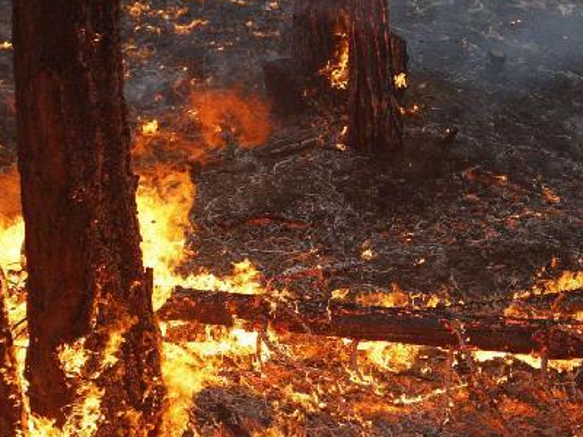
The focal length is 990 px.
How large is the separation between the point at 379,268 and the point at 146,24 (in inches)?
213

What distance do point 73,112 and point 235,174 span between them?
4.96m

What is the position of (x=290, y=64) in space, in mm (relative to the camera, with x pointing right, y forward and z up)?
(-4, 10922, 1691)

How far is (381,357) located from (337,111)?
413 cm

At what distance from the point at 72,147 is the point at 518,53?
9000mm

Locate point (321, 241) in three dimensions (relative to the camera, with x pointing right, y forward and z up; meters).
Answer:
(0.27, 8.91, -0.20)

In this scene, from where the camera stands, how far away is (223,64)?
37.7 feet

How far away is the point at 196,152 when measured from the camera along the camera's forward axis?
10.2m

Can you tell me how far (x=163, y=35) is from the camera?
12.0m

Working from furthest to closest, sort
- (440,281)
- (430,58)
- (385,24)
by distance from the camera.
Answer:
(430,58), (385,24), (440,281)

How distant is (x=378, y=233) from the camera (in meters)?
9.07

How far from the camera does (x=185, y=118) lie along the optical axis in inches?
420

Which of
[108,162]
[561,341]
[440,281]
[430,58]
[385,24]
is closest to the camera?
[108,162]

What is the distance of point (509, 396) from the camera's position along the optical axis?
6895 millimetres

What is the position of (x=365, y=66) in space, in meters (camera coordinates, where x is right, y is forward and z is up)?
(0.76, 10.24, 1.58)

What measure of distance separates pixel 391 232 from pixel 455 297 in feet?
4.23

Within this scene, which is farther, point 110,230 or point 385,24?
point 385,24

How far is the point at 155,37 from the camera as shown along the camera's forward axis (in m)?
12.0

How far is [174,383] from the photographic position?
635 centimetres

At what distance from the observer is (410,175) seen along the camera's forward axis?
32.9 feet

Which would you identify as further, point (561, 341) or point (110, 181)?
point (561, 341)

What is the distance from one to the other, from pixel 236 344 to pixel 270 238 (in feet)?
6.22

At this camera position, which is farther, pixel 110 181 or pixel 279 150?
pixel 279 150
